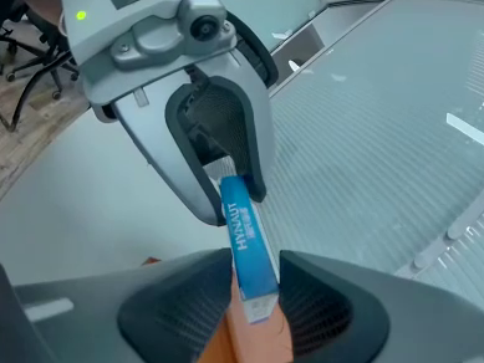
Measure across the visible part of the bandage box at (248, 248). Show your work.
Real span ≈ 2.2 cm
Edge pixels: (232, 252), (267, 244)
Span in pixels = √((267 − 232)² + (252 − 244)²) = 36 px
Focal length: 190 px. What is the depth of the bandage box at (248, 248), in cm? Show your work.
Depth = focal length × real span / span in pixels = 190 × 2.2 / 36 = 11.6 cm
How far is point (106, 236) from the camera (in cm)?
21.8
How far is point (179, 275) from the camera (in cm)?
7.2
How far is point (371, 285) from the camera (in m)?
0.062
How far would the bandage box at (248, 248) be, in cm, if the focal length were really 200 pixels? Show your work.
Depth = focal length × real span / span in pixels = 200 × 2.2 / 36 = 12.2 cm
